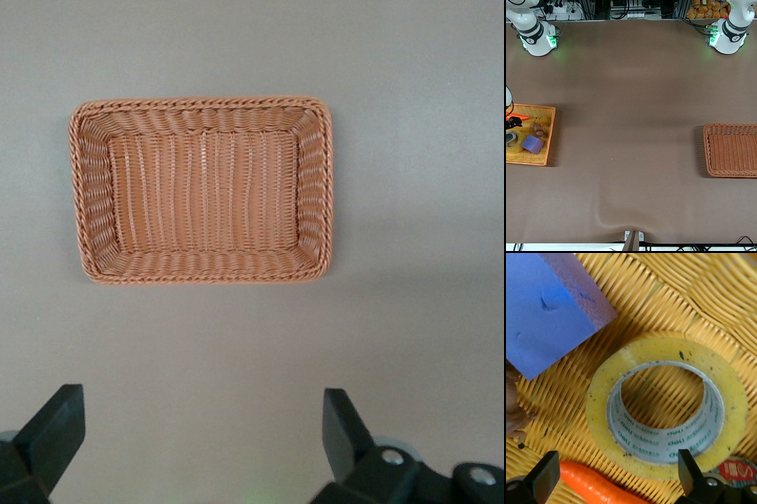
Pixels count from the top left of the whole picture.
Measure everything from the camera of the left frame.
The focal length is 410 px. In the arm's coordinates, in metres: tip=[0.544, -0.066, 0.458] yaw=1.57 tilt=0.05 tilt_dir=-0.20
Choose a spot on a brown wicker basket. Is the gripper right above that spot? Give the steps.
Brown wicker basket: pixel (202, 106)
Spot straight below the gripper: (226, 259)
Offset right in the image ~ -0.026 m
Offset up in the image ~ 0.207 m
Image right, in the arm's axes = (cos(yaw), sin(yaw)) = (cos(1.57), sin(1.57)) = (0.001, 1.000)
Image up, in the arm's axes = (-sin(yaw), cos(yaw)) = (-1.000, 0.001)
Move = offset right * image right + offset up * image up = -0.026 * (0.001, 1.000) + 0.207 * (-1.000, 0.001) = (-0.207, -0.026) m
New position = tip + move = (0.544, -0.066) + (-0.207, -0.026) = (0.337, -0.092) m
Length of the move = sqrt((-0.207)**2 + (-0.026)**2) = 0.209 m
Lined up (within 0.02 m)? 0.209 >= 0.02, so no
